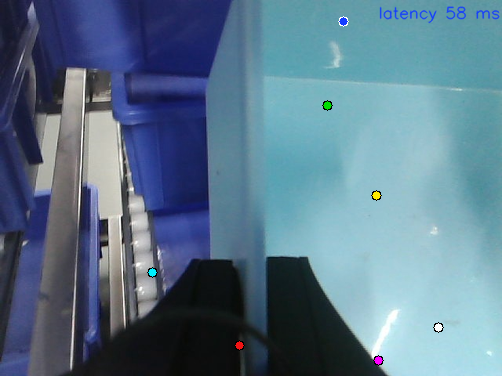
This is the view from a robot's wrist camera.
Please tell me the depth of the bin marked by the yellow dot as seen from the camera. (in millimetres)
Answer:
around 221 millimetres
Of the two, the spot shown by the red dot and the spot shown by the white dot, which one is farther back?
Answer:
the spot shown by the white dot
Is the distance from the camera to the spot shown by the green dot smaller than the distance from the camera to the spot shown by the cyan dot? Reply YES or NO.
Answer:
YES
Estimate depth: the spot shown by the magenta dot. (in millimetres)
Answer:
around 204 millimetres
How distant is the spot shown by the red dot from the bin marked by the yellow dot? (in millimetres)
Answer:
around 164 millimetres
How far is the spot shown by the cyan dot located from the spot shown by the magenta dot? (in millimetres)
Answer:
around 357 millimetres
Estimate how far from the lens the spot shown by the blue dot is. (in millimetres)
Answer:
around 231 millimetres
